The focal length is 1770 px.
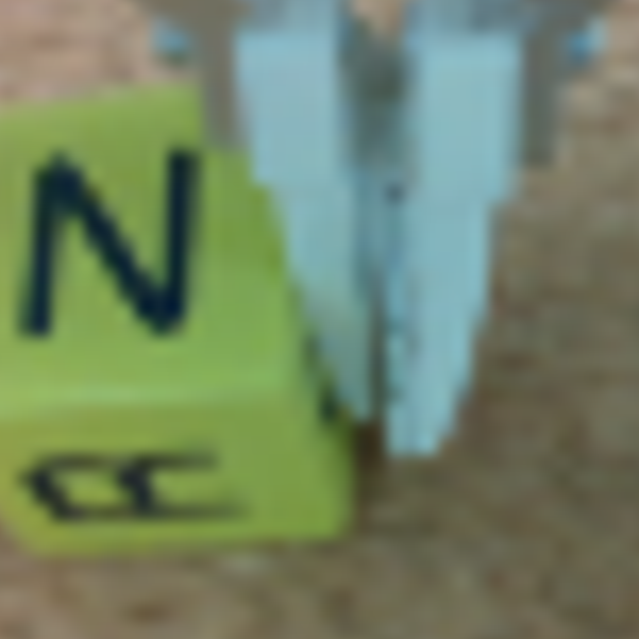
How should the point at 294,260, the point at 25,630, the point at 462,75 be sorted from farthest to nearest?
the point at 294,260
the point at 462,75
the point at 25,630

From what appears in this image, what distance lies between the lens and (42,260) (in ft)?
0.760

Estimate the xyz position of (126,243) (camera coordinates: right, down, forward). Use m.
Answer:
(-0.025, -0.010, 0.231)

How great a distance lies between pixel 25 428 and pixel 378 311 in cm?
5.0

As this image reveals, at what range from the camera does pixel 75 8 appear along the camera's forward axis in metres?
0.223

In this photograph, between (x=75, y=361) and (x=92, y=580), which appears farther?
(x=75, y=361)

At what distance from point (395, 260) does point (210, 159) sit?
0.093 ft

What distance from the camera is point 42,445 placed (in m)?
0.236

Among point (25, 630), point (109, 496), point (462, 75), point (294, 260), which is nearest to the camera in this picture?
point (25, 630)

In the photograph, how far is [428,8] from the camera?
0.203 meters

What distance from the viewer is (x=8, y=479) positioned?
246 mm

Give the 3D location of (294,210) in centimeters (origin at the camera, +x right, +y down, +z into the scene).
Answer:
(-0.3, -1.3, 21.6)

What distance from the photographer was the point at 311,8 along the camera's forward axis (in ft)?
0.657

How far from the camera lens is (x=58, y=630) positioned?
18.2 centimetres

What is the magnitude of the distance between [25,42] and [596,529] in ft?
0.315

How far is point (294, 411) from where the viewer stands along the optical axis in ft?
0.749

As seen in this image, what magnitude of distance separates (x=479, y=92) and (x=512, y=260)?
2.2 centimetres

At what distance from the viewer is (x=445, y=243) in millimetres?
225

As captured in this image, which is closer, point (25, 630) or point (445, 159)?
point (25, 630)

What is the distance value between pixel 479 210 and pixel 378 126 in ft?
0.079

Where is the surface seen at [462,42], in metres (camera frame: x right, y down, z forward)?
(0.016, -0.032, 0.200)

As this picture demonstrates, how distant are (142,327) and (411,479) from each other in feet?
0.184

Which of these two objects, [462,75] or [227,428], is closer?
[462,75]
